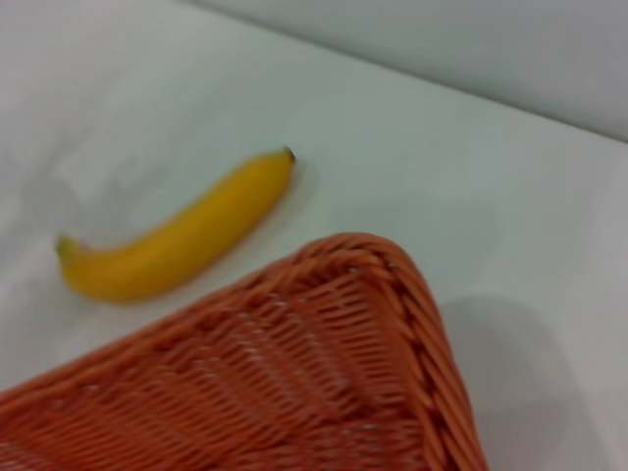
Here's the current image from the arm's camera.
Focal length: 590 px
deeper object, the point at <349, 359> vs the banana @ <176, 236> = banana @ <176, 236>
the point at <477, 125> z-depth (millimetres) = 405
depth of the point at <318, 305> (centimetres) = 27
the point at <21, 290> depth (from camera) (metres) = 0.45
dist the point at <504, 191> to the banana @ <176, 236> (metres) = 0.21
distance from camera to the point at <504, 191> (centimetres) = 37
